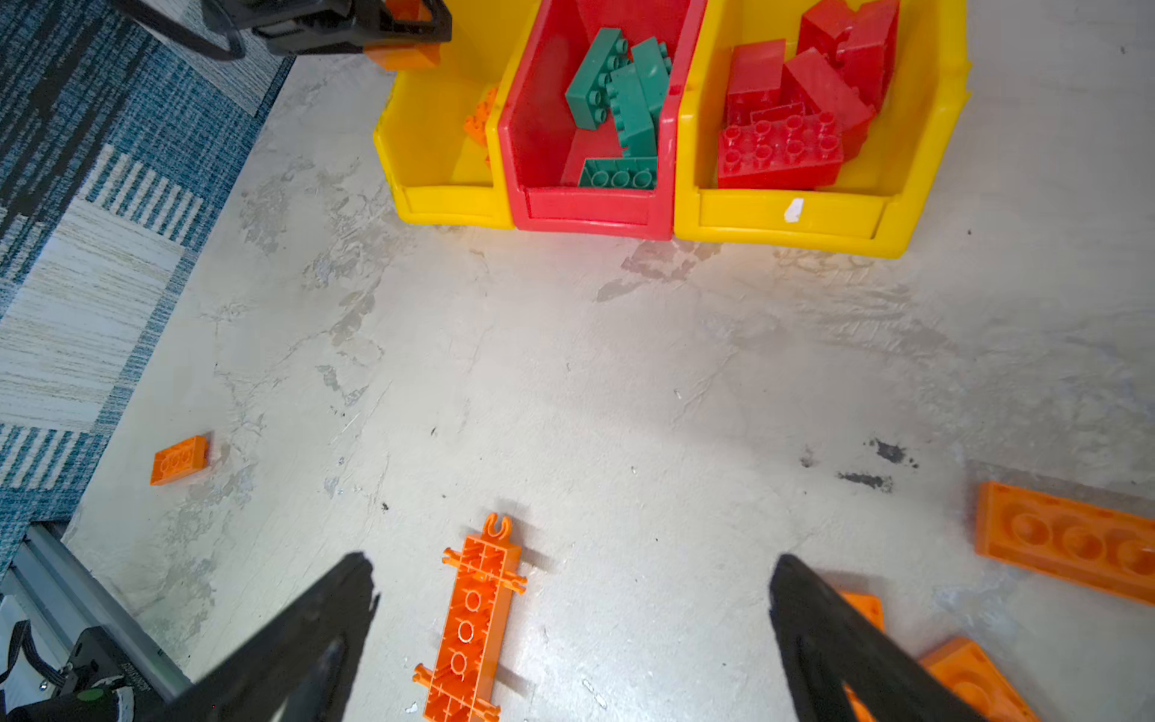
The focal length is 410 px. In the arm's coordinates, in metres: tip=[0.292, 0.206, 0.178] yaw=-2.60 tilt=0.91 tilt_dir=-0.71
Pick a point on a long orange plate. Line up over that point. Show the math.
Long orange plate: at (476, 624)
Where the gripper would land: (669, 552)
Offset right in the picture ≈ -0.115 m
Offset up in the picture ≈ -0.038 m
Picture right, in the arm's axes = (cos(yaw), sin(yaw)) = (cos(-2.60), sin(-2.60)) = (-0.857, -0.516)
Picture up, in the arm's axes = (-sin(yaw), cos(yaw)) = (0.516, -0.857)
Move = offset right × picture right + offset up × picture up = -0.115 × (-0.857, -0.516) + (-0.038) × (0.516, -0.857) = (0.079, 0.092) m
Goal = tip + move = (0.292, 0.206) + (0.079, 0.092) = (0.371, 0.298) m
Length of the move = √(0.079² + 0.092²) = 0.121 m
Lined up before moving (within 0.02 m)? 0.121 ≥ 0.02, so no
